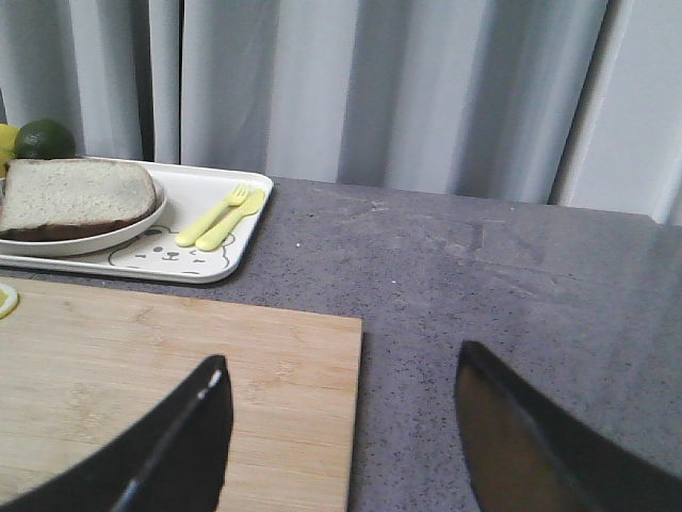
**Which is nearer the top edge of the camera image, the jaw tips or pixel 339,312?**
Pixel 339,312

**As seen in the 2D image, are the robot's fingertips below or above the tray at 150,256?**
Below

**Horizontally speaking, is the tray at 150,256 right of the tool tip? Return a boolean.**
False

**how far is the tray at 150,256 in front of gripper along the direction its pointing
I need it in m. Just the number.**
0.38

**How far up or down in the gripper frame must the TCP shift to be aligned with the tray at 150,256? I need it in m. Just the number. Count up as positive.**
-0.12

